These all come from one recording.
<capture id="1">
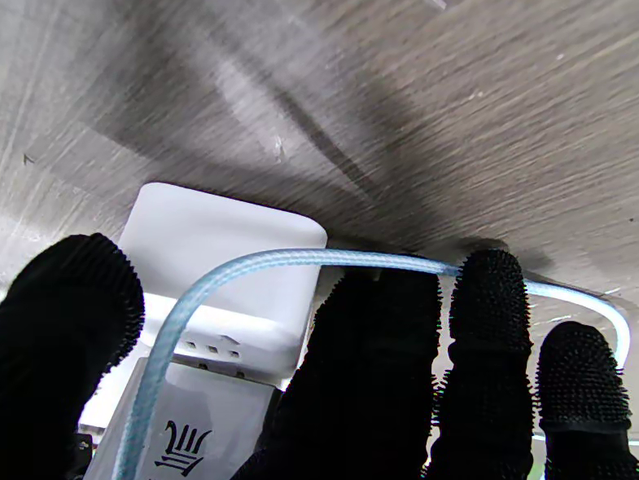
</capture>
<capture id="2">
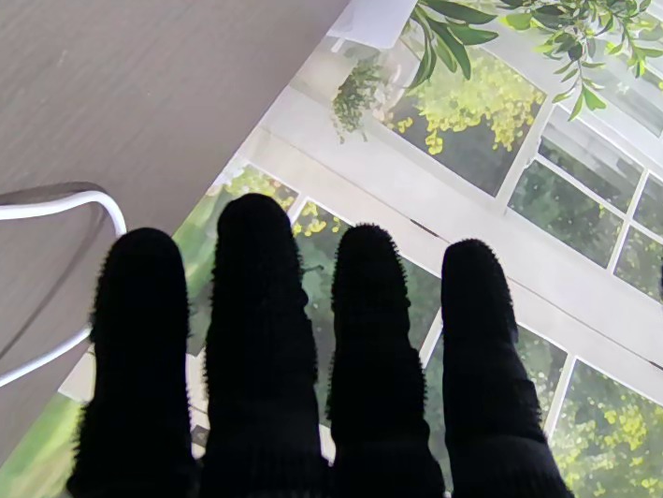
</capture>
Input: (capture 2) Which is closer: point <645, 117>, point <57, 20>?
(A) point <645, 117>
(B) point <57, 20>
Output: B
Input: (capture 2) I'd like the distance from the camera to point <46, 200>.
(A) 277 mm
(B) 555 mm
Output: A
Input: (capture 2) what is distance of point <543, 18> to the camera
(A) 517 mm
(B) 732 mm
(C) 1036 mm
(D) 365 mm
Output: B
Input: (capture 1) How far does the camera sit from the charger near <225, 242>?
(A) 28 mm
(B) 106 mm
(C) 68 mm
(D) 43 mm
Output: B
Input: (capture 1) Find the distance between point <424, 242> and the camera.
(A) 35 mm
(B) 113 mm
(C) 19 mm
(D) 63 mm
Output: B
